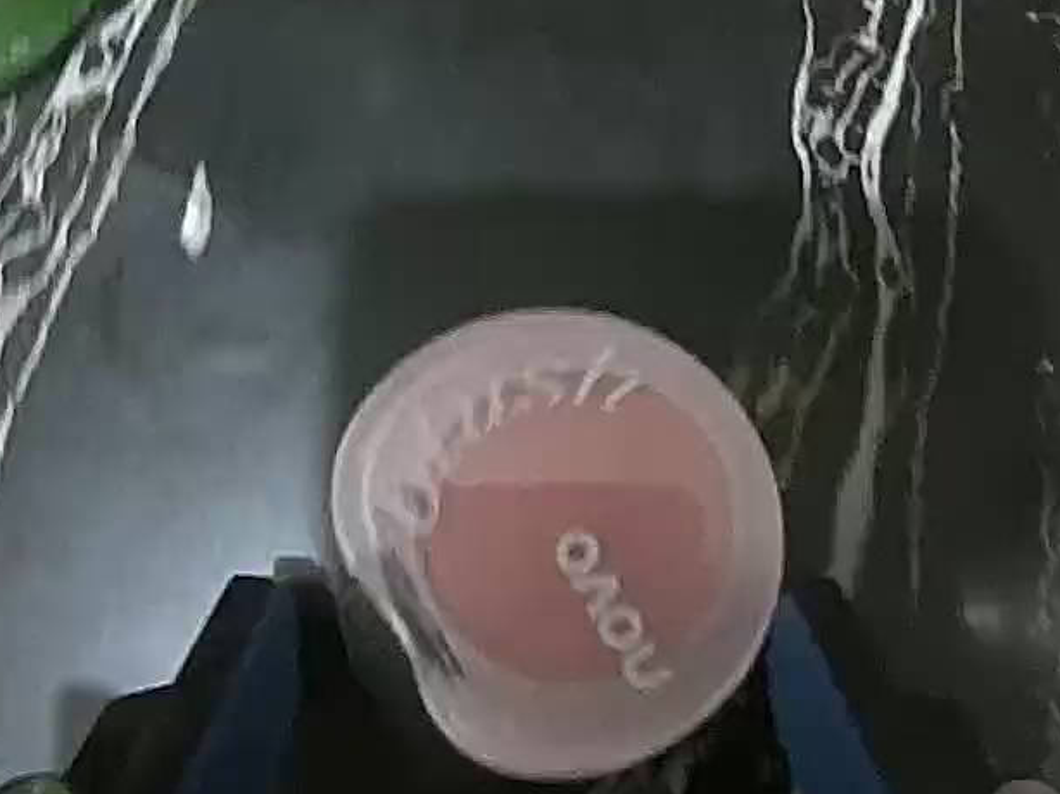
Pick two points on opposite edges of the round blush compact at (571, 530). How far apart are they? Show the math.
True size ≈ 4.7 cm
Opposite edges: (395, 636), (750, 423)
Apparent size = √((750 - 395)² + (636 - 423)²) = 414 px
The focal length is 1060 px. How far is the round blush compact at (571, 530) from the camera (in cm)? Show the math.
Depth = focal length · true size / apparent size = 1060 · 4.7 / 414 = 12.0 cm
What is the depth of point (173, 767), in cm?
8.0
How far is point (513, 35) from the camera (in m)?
0.151
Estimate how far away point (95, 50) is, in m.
0.151
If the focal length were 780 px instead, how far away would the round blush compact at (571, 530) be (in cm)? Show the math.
Depth = focal length · true size / apparent size = 780 · 4.7 / 414 = 8.9 cm
